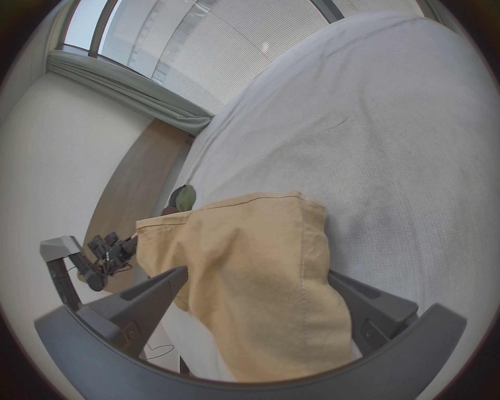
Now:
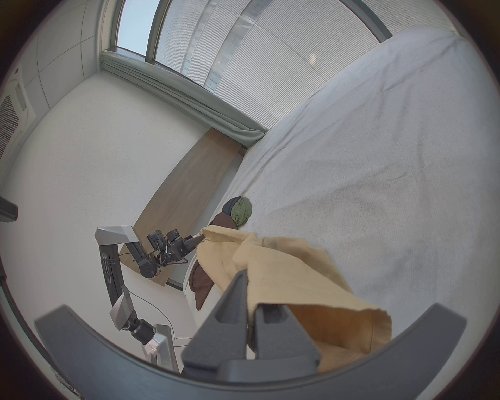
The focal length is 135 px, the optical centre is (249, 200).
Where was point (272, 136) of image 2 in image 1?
[217, 120]
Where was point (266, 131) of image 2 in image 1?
[212, 117]
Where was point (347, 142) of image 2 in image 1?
[283, 106]
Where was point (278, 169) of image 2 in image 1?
[218, 149]
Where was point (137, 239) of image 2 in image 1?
[78, 249]
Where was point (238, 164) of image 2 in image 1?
[187, 155]
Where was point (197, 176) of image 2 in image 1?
[143, 172]
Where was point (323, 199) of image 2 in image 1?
[258, 166]
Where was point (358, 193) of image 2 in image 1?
[293, 151]
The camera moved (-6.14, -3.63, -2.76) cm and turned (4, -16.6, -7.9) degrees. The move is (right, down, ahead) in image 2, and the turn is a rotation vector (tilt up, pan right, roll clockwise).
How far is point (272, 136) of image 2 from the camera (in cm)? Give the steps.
Match in image 1: (217, 120)
Lens distortion: too large to triangulate
Estimated depth ≈ 93.9 cm
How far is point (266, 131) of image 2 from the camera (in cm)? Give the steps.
Match in image 1: (212, 117)
Lens distortion: too large to triangulate
Estimated depth ≈ 122.0 cm
